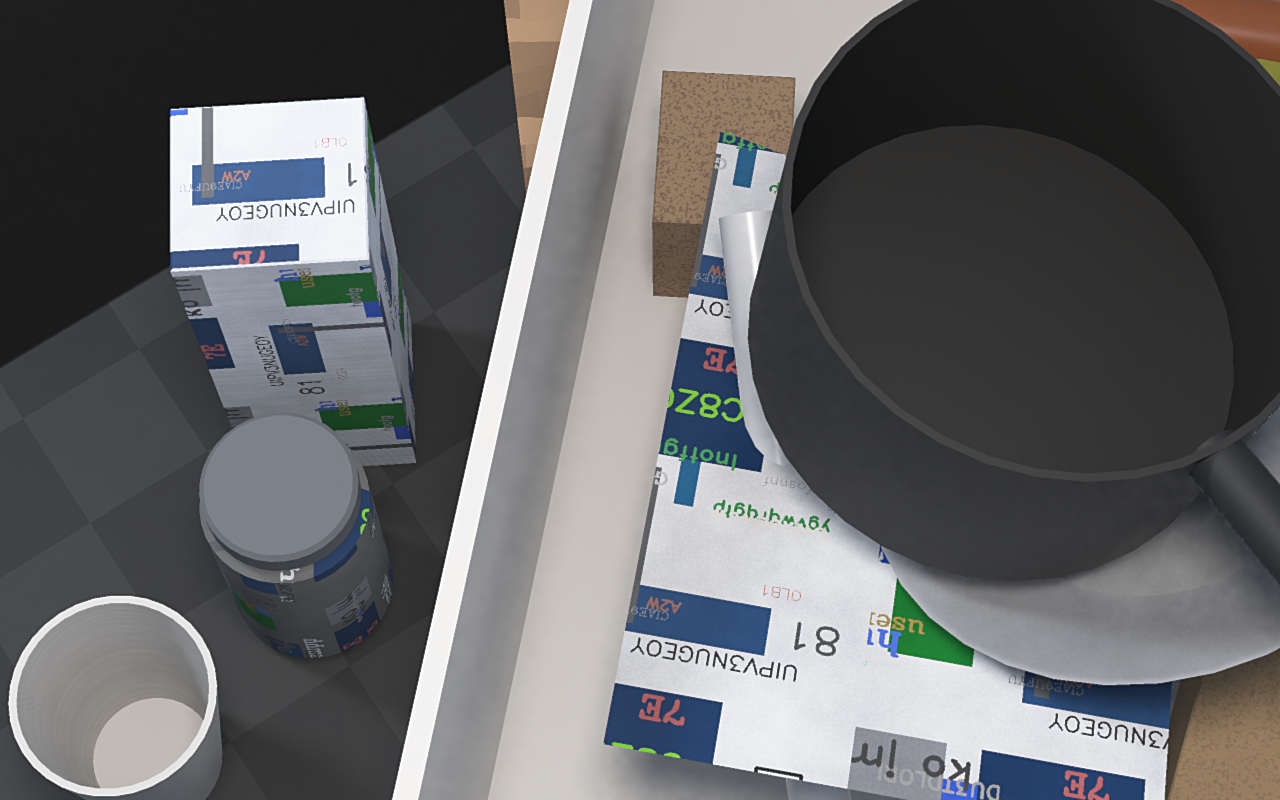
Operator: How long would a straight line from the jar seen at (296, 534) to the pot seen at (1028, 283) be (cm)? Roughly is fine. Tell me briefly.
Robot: roughly 30 cm
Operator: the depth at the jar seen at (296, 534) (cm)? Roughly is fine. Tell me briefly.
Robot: Depth: 108 cm.
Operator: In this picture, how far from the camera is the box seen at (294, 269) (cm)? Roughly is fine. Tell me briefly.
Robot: About 103 cm.
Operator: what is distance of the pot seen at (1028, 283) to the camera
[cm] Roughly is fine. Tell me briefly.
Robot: Approximately 109 cm.
